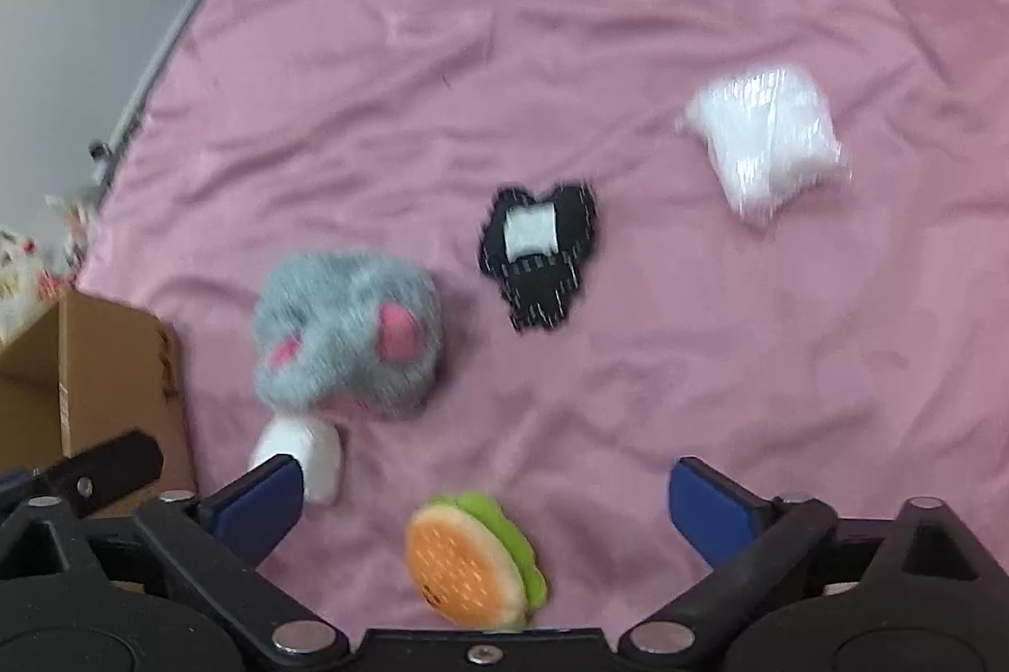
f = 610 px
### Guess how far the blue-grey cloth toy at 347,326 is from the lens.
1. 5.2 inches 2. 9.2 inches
2

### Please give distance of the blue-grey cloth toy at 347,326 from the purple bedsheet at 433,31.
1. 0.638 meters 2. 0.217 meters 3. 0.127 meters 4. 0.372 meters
2

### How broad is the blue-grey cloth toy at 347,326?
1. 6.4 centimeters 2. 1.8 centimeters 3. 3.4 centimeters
1

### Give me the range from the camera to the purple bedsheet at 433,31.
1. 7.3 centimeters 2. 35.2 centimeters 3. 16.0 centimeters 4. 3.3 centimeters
2

